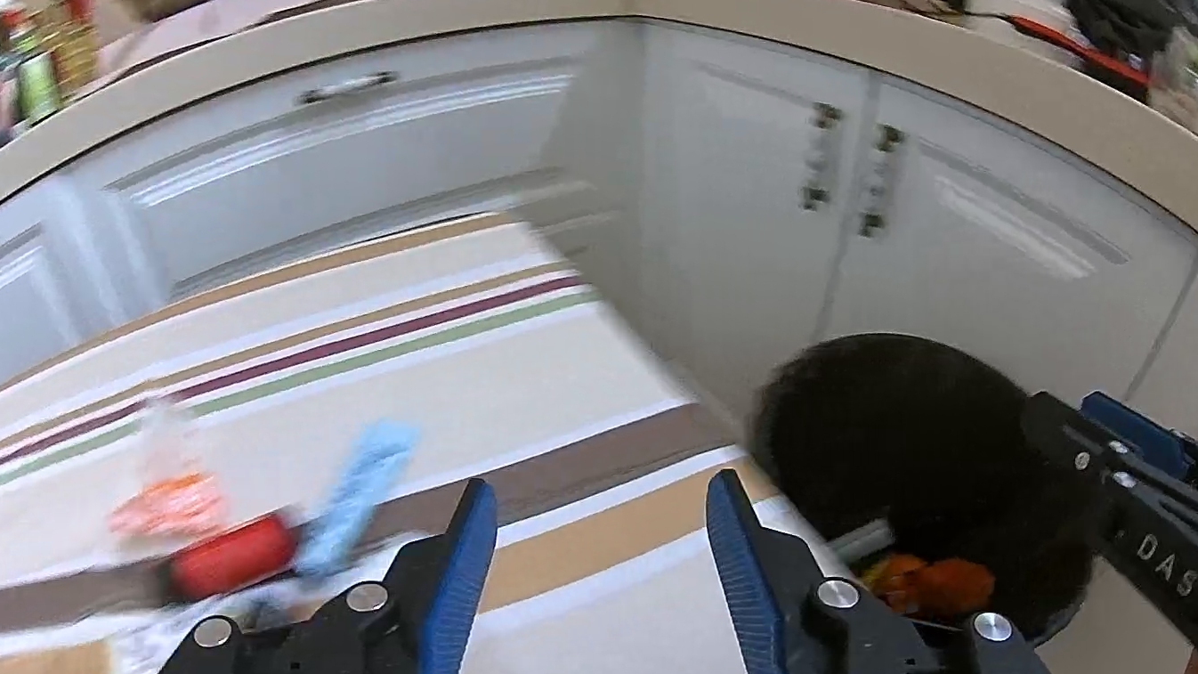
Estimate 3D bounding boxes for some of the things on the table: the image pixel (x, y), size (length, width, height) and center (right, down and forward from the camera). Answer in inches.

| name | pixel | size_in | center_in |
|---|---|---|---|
| red cylindrical can | [263, 547] | [2.5, 0.8, 0.9] | [-5.5, 3.5, 6.3] |
| light blue packet | [379, 457] | [3.3, 0.9, 0.7] | [-3.8, 2.5, 7.8] |

